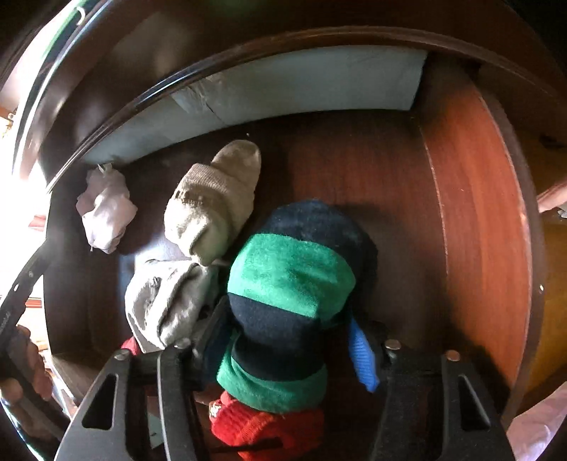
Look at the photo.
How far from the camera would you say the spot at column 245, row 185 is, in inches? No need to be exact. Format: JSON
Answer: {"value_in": 6}
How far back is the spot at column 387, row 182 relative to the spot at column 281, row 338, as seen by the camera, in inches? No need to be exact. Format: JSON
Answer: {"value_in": 2}
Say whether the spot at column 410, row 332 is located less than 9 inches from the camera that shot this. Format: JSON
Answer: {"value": true}
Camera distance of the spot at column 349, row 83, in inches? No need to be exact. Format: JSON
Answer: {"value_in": 4}
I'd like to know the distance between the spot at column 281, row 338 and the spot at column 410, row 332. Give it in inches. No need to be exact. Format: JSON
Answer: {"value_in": 3}
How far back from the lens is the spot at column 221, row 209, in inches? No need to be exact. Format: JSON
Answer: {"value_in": 5}
